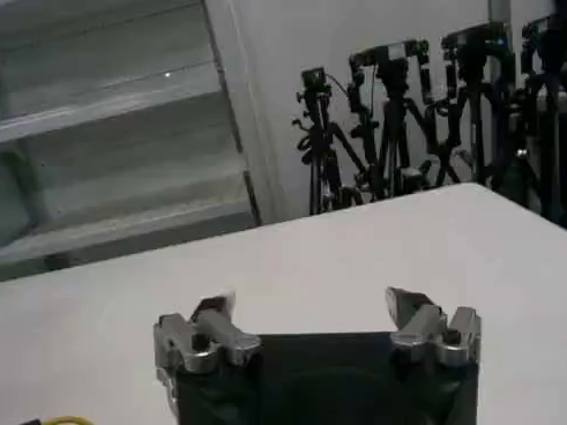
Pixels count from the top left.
(1) Depth comparison between pixel (506, 362) and pixel (313, 44): which is farther? Answer in JSON.
Solution: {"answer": "pixel (313, 44)"}
(2) does pixel (440, 102) exceed 0.8 m in distance from the camera
Answer in JSON.
Solution: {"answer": true}
(3) Find the real distance, not the image one, between pixel (82, 45) and pixel (92, 66). (in meters) Answer in JSON.
Solution: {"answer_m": 0.08}
(4) What margin of depth does pixel (189, 229) have over pixel (35, 244) in meters? Answer in JSON.
Solution: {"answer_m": 0.25}
(5) Quick one: depth of pixel (92, 66) in meters? Answer in JSON.
Solution: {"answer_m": 1.47}
